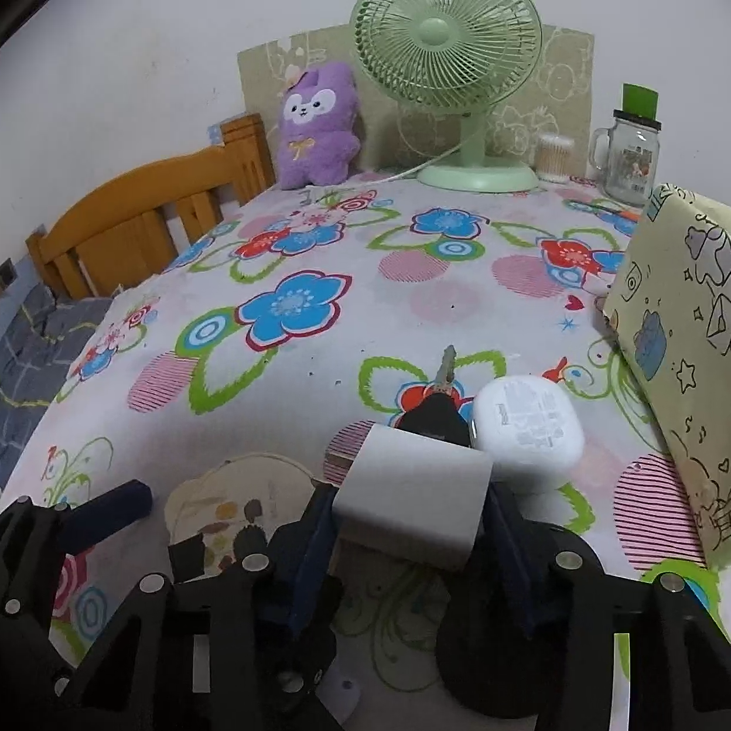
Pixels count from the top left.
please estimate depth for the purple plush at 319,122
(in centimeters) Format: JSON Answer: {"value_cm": 39.4}
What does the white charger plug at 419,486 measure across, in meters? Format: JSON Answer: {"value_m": 0.044}
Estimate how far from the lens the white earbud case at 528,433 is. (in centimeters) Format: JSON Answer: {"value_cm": 12.9}
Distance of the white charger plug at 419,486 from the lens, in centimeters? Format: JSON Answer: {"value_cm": 11.1}
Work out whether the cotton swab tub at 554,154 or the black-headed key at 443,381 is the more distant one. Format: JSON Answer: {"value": "cotton swab tub"}
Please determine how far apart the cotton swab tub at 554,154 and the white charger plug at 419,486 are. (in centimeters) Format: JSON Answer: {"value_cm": 53.4}
